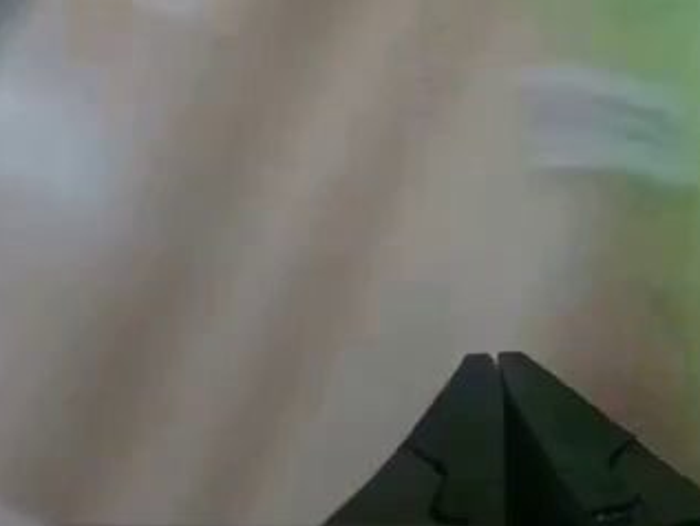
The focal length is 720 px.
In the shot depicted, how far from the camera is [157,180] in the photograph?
0.492 ft

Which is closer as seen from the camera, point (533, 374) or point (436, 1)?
point (533, 374)

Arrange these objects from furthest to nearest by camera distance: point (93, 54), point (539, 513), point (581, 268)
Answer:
1. point (93, 54)
2. point (581, 268)
3. point (539, 513)

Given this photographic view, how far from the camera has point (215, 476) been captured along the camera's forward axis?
12.9 centimetres

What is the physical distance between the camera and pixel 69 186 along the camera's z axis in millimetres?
156

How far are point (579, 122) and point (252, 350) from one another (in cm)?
7.3

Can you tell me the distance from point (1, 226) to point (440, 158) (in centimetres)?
9.4

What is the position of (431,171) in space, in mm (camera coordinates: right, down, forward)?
(16, -17, 133)

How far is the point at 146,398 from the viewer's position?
0.451 ft

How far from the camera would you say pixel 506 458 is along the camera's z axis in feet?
0.282

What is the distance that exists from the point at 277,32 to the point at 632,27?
7.1 centimetres

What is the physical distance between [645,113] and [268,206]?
72 millimetres

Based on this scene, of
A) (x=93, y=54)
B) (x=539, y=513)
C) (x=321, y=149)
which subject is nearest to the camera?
(x=539, y=513)

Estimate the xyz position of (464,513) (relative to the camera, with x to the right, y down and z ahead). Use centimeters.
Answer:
(1.0, 2.1, 6.0)

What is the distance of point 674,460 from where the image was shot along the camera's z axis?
0.108 m

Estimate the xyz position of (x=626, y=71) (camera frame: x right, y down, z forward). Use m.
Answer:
(0.051, -0.035, 0.127)

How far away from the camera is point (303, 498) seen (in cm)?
12.4

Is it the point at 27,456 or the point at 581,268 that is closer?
the point at 581,268

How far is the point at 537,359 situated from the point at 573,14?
6.6 centimetres

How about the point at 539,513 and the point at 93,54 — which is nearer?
the point at 539,513

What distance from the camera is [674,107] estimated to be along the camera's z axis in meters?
0.123

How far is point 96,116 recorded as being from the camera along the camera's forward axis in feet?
0.521
